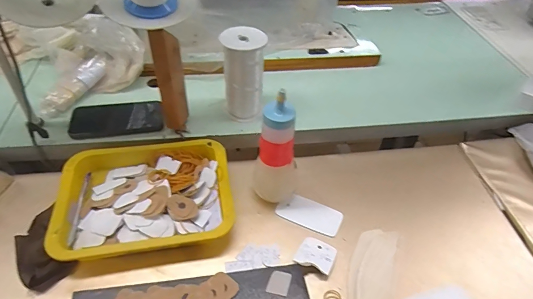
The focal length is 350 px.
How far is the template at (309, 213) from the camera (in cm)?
57.7
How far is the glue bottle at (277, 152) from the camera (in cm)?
53.8
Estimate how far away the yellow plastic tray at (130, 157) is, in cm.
55.9
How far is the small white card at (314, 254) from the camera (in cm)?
51.8
